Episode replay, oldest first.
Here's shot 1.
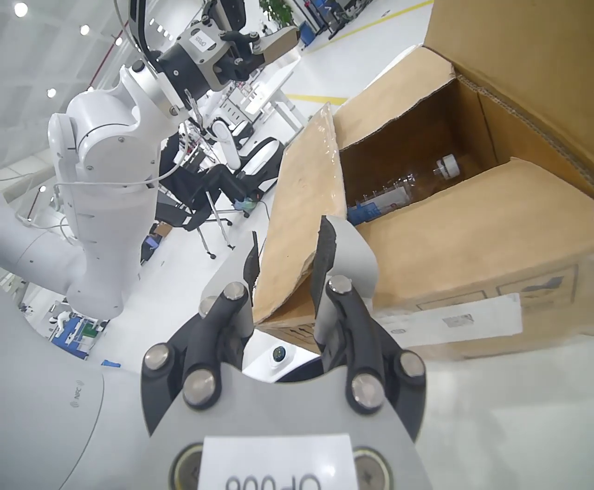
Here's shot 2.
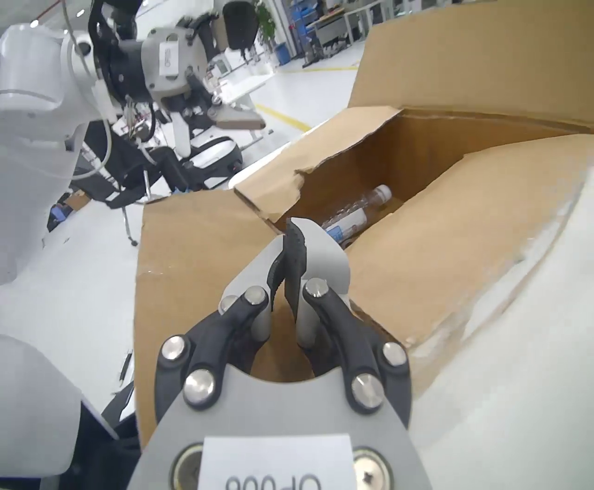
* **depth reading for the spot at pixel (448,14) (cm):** 23
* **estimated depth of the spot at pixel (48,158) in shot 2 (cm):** 26
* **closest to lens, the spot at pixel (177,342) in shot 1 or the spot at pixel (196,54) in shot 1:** spot at pixel (177,342) in shot 1
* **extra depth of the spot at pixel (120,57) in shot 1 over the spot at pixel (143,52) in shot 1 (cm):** 523
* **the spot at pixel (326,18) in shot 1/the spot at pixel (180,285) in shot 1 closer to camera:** spot at pixel (180,285) in shot 1
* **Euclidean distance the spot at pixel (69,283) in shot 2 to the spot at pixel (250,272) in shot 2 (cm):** 305
